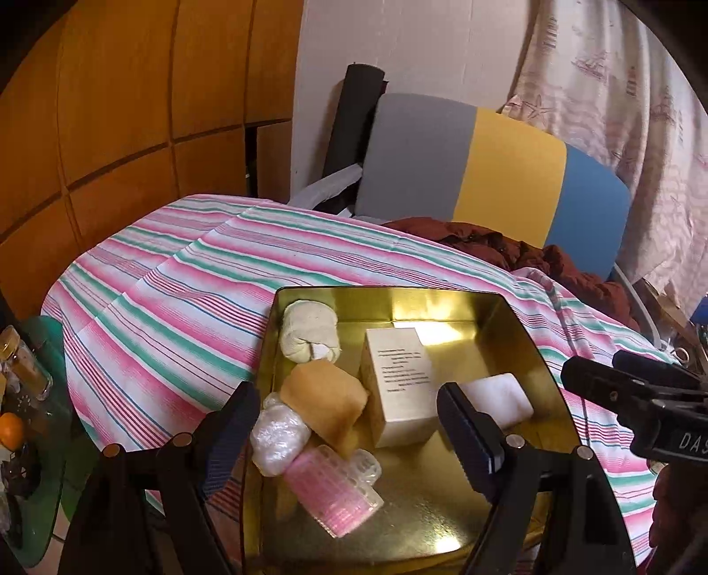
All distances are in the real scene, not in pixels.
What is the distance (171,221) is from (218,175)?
0.49 m

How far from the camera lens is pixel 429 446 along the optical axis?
0.696 feet

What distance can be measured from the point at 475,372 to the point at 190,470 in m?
0.29

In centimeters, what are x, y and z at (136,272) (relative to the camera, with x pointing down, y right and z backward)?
(-6.2, -36.2, -36.2)

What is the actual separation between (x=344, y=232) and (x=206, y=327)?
0.30 meters

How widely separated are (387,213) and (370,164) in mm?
209

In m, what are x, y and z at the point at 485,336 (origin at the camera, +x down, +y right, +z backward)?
(0.036, 0.179, -0.320)

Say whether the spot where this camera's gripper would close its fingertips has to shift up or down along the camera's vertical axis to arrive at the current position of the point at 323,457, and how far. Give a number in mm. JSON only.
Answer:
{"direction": "down", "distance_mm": 70}

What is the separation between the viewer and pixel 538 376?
0.745 ft

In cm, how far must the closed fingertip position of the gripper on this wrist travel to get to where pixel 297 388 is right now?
6.6

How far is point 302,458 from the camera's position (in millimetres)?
166

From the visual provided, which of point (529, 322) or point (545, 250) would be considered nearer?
point (529, 322)

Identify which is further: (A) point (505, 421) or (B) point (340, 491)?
(A) point (505, 421)

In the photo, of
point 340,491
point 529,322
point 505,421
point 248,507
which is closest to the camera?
point 248,507

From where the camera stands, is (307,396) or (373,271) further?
(373,271)

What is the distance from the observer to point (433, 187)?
89.2cm

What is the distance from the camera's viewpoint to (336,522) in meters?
0.13

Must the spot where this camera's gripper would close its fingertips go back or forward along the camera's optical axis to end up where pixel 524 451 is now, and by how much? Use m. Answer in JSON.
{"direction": "back", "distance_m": 0.067}

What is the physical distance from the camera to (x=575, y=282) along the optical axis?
553 millimetres

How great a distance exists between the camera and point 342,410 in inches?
7.16

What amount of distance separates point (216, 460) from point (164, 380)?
0.23 meters

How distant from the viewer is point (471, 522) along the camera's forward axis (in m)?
0.16

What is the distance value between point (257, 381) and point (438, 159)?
96.6 centimetres

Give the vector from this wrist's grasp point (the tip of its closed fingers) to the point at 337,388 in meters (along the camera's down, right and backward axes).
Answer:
(0.021, -0.007, -0.053)

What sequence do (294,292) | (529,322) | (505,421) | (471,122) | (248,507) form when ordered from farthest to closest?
(471,122) > (529,322) > (294,292) > (505,421) > (248,507)

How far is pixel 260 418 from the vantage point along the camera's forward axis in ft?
0.57

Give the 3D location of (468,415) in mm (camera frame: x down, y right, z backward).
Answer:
(39, 44, -86)
